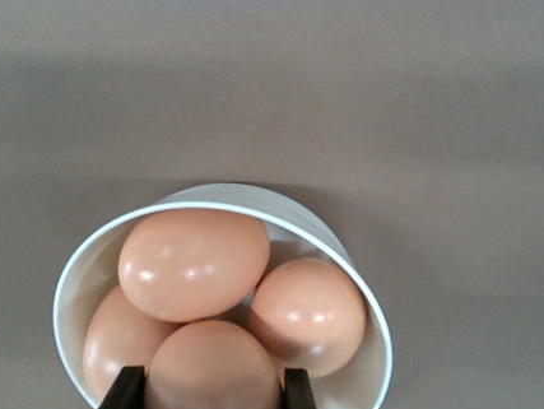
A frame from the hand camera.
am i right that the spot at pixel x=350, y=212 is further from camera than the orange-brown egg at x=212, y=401 Yep.
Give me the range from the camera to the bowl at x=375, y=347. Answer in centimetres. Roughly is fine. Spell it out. Seventeen centimetres.
